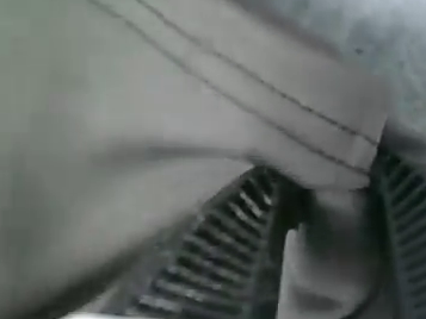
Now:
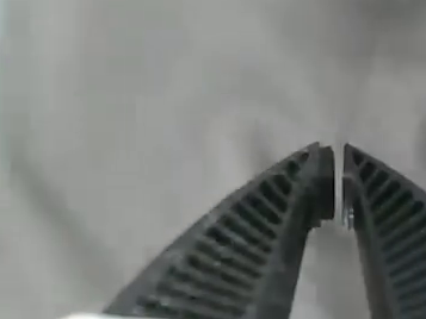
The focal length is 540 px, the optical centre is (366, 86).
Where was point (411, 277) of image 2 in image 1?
on the gripper
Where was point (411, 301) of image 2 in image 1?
on the gripper
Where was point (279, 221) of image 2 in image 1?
on the gripper
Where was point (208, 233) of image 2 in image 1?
on the gripper
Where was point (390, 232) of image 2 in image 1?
on the gripper
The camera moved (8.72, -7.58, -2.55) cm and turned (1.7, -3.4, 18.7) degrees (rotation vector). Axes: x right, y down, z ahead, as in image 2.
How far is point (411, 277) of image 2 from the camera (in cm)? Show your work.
Same point in image 1: it moves with the camera, so can't triangulate
Depth ≈ 9.0 cm
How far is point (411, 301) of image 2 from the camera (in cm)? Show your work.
Same point in image 1: it moves with the camera, so can't triangulate
Depth ≈ 8.5 cm
